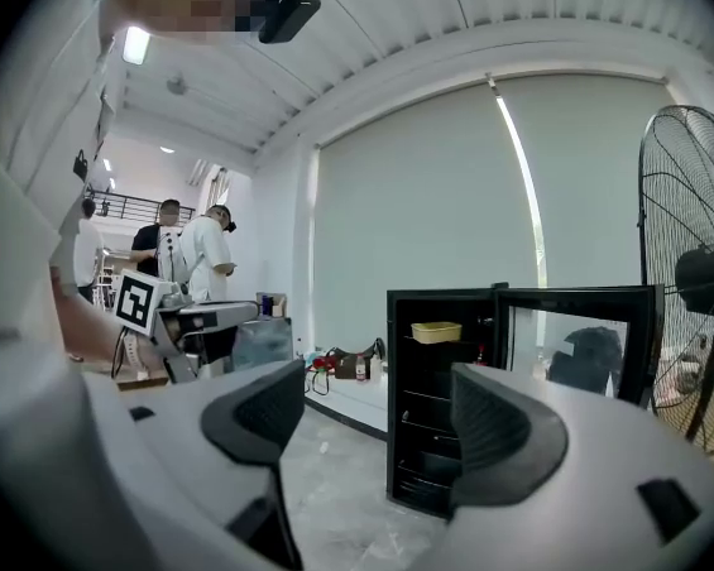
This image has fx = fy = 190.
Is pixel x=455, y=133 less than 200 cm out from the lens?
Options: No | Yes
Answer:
Yes
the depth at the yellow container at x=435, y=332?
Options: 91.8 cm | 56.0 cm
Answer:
56.0 cm
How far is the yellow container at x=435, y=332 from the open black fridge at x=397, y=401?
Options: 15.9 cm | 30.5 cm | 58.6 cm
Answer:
30.5 cm
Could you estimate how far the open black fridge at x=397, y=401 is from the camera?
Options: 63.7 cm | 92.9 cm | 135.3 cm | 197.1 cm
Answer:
63.7 cm
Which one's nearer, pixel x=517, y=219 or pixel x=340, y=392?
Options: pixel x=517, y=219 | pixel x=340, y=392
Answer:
pixel x=517, y=219
